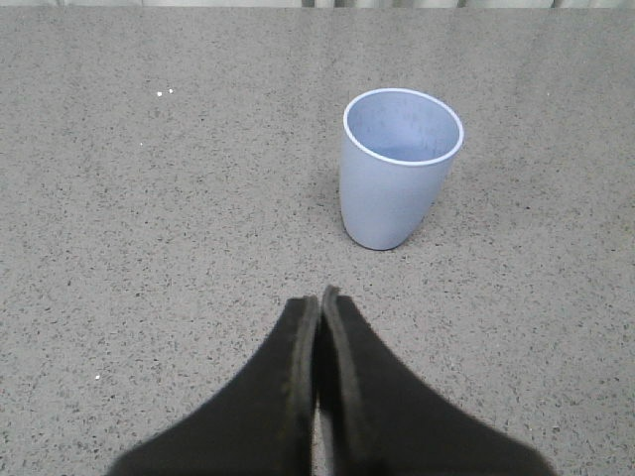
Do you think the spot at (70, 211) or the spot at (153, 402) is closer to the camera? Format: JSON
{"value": "spot at (153, 402)"}
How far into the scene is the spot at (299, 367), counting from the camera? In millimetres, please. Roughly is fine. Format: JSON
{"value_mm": 85}
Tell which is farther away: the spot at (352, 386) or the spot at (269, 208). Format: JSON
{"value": "spot at (269, 208)"}
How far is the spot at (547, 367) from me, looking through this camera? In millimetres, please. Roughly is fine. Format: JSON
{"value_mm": 327}
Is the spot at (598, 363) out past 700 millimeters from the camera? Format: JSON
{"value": false}
